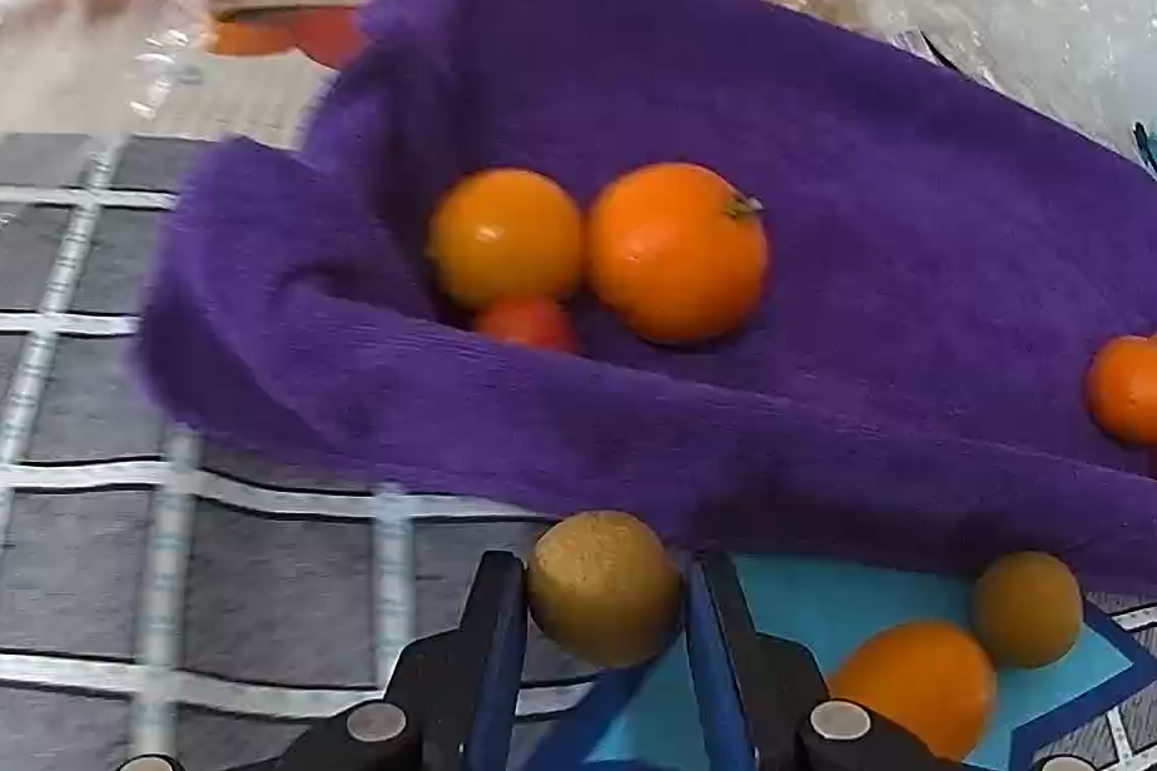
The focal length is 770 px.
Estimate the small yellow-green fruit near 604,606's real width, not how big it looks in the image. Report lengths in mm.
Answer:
25 mm.
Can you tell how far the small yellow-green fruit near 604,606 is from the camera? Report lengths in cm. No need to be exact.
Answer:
11 cm.
